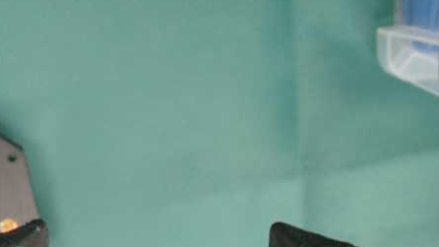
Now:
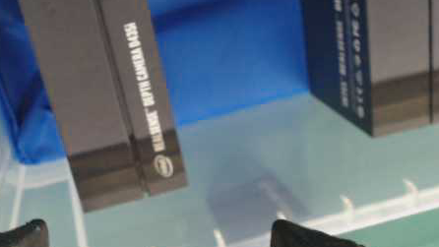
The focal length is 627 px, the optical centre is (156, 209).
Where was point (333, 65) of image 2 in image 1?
out of view
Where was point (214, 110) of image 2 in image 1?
out of view
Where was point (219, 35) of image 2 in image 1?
out of view
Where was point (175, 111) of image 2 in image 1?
out of view
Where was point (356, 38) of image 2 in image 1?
out of view
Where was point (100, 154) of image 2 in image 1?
out of view
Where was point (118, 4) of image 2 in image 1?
out of view
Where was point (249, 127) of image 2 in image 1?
out of view
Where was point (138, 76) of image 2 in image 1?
out of view
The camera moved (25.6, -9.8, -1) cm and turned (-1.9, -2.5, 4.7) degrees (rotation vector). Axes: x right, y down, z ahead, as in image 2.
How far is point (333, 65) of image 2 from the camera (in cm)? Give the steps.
Match in image 1: out of view, so can't triangulate
Estimated depth ≈ 34.7 cm
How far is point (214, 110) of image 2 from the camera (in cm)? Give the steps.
Match in image 1: out of view, so can't triangulate
Estimated depth ≈ 40.0 cm
